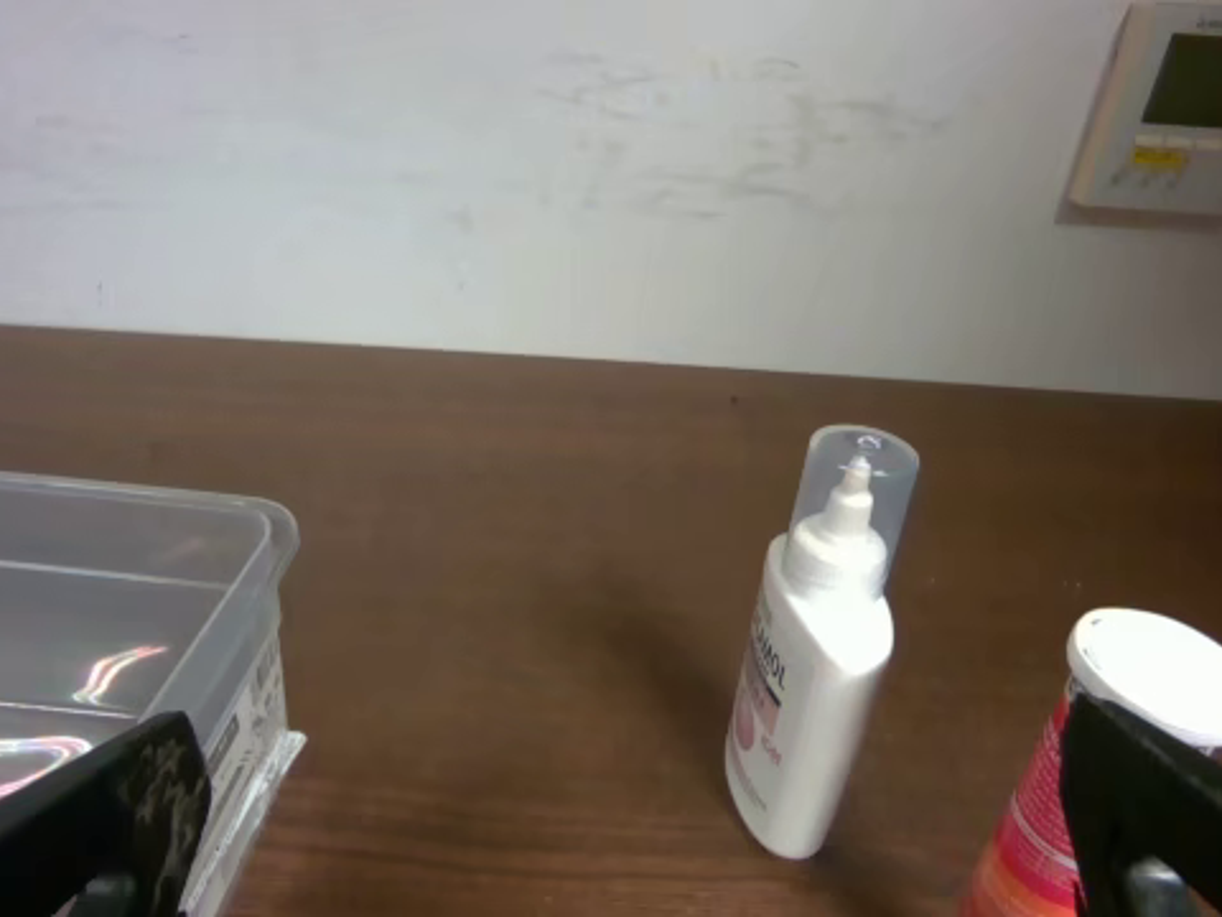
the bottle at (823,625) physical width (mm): 39
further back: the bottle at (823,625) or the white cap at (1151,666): bottle
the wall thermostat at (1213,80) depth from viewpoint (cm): 53.4
